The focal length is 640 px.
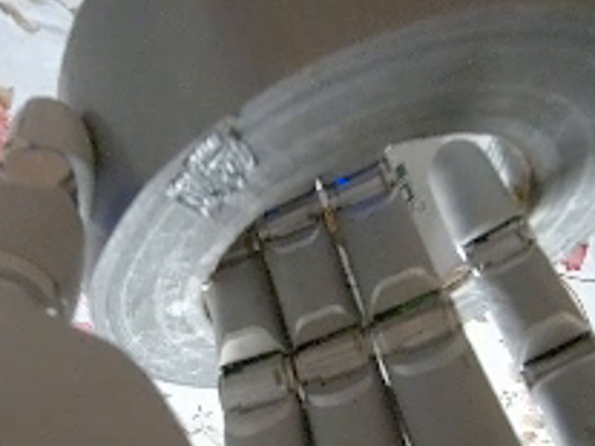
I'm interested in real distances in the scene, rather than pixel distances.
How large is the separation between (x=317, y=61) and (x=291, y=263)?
0.115 ft

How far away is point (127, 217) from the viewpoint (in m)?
0.104

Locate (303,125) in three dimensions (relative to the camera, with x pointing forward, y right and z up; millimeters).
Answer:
(103, 0, 13)

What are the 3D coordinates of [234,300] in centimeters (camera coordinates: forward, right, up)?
(11.7, -1.2, -1.4)

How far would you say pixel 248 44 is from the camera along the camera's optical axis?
10.0cm

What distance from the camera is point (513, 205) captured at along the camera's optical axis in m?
0.126

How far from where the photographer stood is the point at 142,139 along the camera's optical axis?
0.104 metres

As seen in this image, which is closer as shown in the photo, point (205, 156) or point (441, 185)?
point (205, 156)

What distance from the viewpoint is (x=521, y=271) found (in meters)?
0.118

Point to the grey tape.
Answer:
[366,133]

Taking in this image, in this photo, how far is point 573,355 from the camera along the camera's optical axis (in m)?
0.103

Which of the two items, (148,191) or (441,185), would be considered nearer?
(148,191)

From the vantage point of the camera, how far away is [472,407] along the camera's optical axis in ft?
0.321

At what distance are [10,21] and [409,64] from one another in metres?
0.493

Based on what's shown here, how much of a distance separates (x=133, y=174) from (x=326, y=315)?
3.9cm

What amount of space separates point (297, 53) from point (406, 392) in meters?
0.050

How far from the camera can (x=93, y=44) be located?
0.115m
